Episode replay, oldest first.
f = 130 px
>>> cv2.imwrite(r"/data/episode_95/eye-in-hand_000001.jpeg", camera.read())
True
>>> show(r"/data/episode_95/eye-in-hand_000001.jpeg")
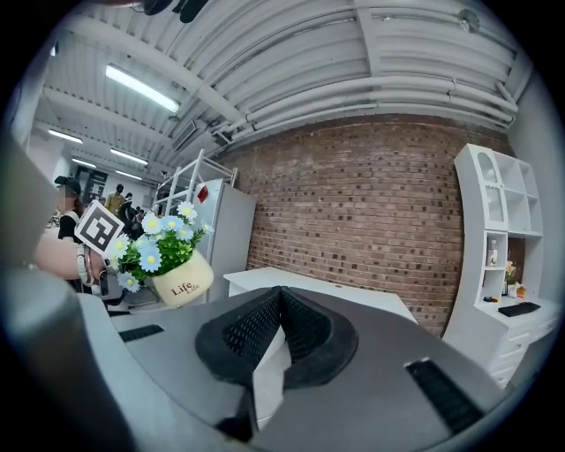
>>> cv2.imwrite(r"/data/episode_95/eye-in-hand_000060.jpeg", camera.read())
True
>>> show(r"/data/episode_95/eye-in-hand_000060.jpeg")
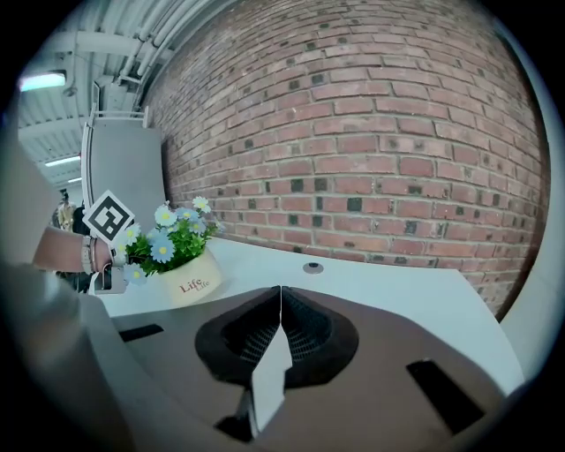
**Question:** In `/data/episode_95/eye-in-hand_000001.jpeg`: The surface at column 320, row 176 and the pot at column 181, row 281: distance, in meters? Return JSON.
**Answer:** {"answer_m": 1.38}

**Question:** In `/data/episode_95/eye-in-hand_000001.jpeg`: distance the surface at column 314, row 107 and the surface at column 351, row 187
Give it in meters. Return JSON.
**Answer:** {"answer_m": 0.98}

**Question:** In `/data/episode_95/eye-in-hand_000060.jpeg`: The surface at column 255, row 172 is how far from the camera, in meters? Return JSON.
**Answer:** {"answer_m": 0.48}

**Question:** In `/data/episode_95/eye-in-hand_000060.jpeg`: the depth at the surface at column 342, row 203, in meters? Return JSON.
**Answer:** {"answer_m": 0.38}

